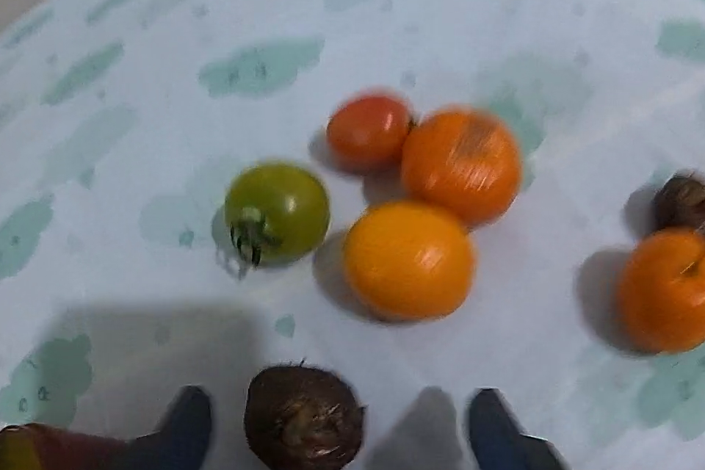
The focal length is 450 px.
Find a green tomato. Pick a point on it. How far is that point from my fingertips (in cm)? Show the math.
Where the fingertips would meet: pixel (338, 392), depth ~ 13.1 cm
Green tomato: pixel (277, 206), depth ~ 14.2 cm
Forward = object depth - fingertip depth = 14.2 - 13.1 = 1.1 cm
Right of the fingertips ~ -1.9 cm
Down from the fingertips ~ -5.6 cm
Straight-line distance = sqrt(forward**2 + right**2 + down**2) = sqrt(1.1**2 + (-1.9)**2 + (-5.6)**2) = 6.0 cm
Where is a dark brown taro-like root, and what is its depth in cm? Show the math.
Position in the image: (305, 418)
Opposite edges: (244, 420), (362, 424)
Apparent span = sqrt((362 - 244)**2 + (424 - 420)**2) = 118 px
Physical span ~ 3.5 cm
Distance = focal length * physical span / apparent span = 450 * 3.5 / 118 = 13.3 cm
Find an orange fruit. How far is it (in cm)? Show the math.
Position in the image: (407, 252)
Opposite edges: (343, 260), (475, 260)
Apparent span = 475 - 343 = 132 px
Physical span ~ 4.0 cm
Distance = focal length * physical span / apparent span = 450 * 4.0 / 132 = 13.6 cm
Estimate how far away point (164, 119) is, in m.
0.21
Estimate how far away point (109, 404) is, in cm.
15.4
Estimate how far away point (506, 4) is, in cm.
21.0
